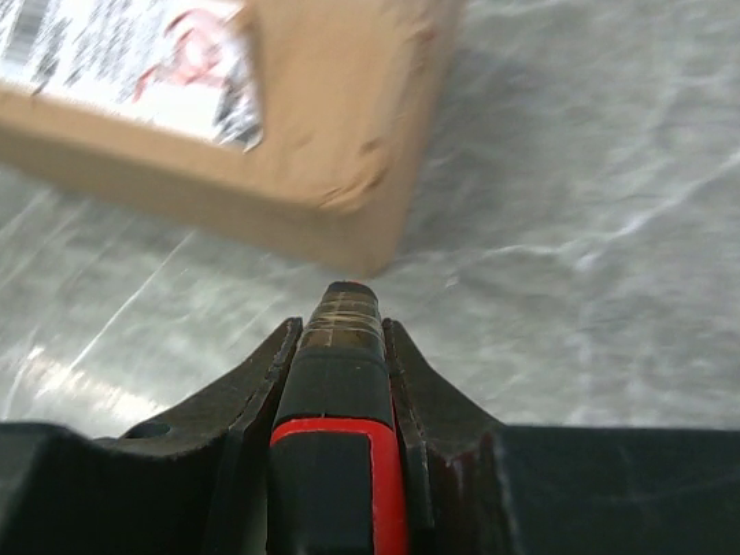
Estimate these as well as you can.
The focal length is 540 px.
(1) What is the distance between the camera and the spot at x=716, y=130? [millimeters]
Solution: about 374 mm
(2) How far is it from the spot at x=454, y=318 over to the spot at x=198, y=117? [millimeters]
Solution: about 228 mm
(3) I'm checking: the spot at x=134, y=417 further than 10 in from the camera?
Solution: yes
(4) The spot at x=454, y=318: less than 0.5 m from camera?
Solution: yes
